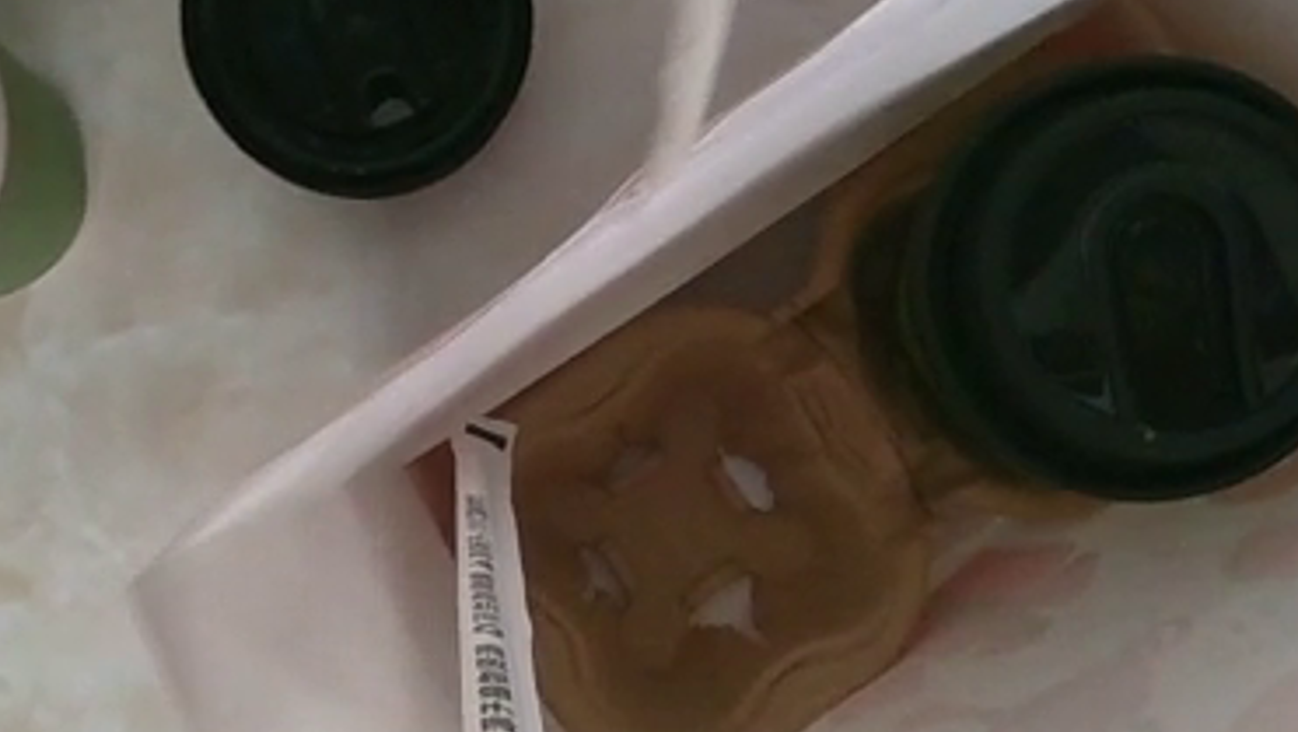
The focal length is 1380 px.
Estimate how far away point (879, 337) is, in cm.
34.3
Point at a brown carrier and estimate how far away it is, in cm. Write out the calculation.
Pixel: (704, 572)
Edges: (758, 237), (956, 530)
Span in the image = √((956 - 758)² + (530 - 237)²) = 354 px
Actual span ≈ 9.1 cm
Distance from the camera = focal length × actual span / span in the image = 1380 × 9.1 / 354 = 35.5 cm
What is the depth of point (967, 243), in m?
0.269
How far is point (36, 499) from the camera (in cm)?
39.1
